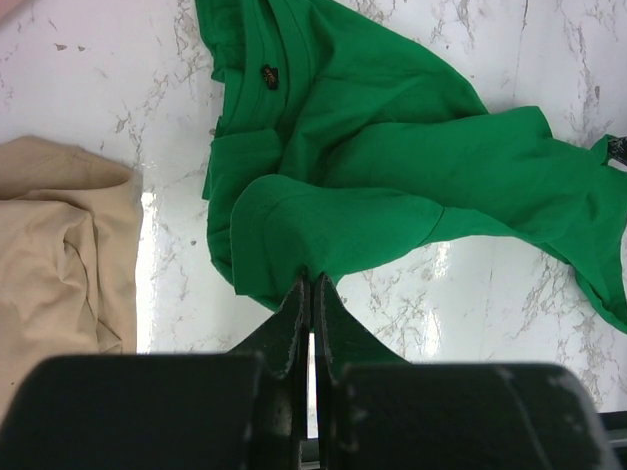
Question: Does the spot at pixel column 350, row 16 sit beyond the 0.2 meters mark from the camera?
A: No B: Yes
Answer: B

Question: Does the spot at pixel column 232, row 120 sit beyond the 0.7 meters mark from the camera?
A: Yes B: No
Answer: B

Question: Does the spot at pixel column 525, row 172 sit beyond the 0.1 meters mark from the camera?
A: No B: Yes
Answer: B

Question: Does the spot at pixel column 222, row 105 sit beyond the 0.82 meters mark from the camera?
A: Yes B: No
Answer: B

Question: Does the spot at pixel column 59, row 69 sit beyond the 0.2 meters mark from the camera?
A: No B: Yes
Answer: B

Question: Does the spot at pixel column 386, row 20 sit beyond the 0.18 meters mark from the camera?
A: No B: Yes
Answer: B

